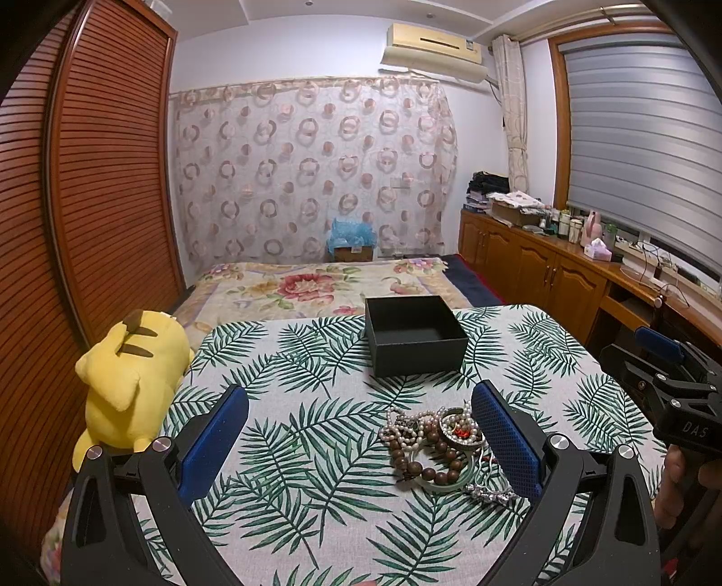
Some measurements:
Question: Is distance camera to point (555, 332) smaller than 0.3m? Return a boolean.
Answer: False

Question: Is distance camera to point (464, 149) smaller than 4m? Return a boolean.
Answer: True

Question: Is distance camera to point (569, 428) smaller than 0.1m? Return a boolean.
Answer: False

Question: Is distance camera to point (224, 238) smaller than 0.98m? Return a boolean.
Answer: False

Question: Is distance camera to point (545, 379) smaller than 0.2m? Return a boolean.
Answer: False

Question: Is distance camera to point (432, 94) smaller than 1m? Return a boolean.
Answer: False

